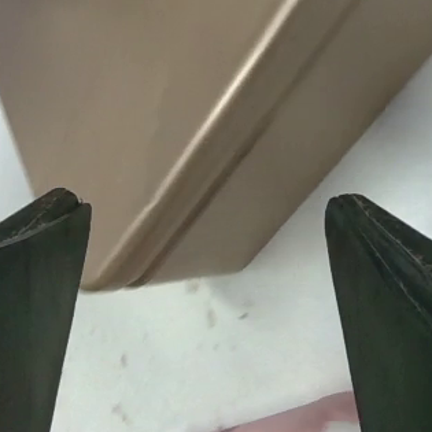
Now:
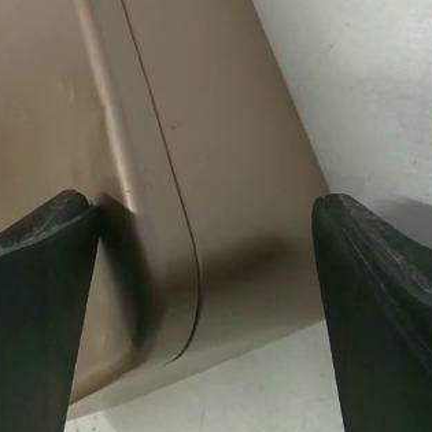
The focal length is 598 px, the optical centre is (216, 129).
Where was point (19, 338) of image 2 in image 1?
on the gripper
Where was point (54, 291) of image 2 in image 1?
on the gripper
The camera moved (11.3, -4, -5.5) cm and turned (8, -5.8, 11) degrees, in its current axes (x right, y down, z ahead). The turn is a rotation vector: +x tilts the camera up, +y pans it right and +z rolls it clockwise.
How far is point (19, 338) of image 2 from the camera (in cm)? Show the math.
Same point in image 1: it moves with the camera, so can't triangulate
Estimated depth ≈ 9.1 cm
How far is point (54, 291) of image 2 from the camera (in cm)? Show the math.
Same point in image 1: it moves with the camera, so can't triangulate
Estimated depth ≈ 11.0 cm
